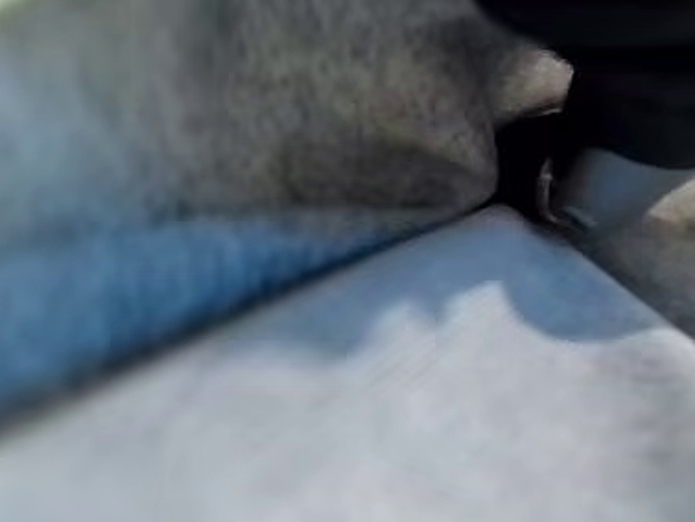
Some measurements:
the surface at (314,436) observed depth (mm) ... 63
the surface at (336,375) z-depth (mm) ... 68
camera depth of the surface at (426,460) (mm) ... 64
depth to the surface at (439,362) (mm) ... 71
